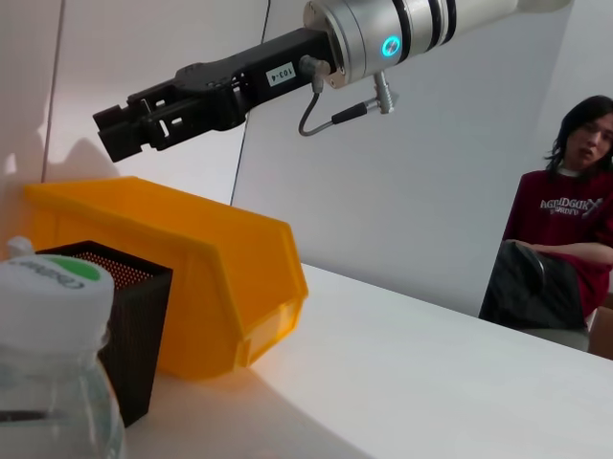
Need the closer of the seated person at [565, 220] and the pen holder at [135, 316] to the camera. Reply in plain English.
Checking the seated person at [565, 220] against the pen holder at [135, 316], the one with less depth is the pen holder.
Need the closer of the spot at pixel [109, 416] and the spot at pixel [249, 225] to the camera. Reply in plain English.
Checking the spot at pixel [109, 416] against the spot at pixel [249, 225], the one with less depth is the spot at pixel [109, 416].
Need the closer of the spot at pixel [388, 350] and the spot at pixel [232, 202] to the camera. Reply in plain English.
Checking the spot at pixel [388, 350] against the spot at pixel [232, 202], the one with less depth is the spot at pixel [388, 350].
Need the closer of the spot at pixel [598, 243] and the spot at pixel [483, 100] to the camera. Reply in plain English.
Checking the spot at pixel [598, 243] against the spot at pixel [483, 100], the one with less depth is the spot at pixel [483, 100].
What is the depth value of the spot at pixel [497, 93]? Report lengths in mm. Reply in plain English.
The spot at pixel [497, 93] has a depth from the camera of 772 millimeters.
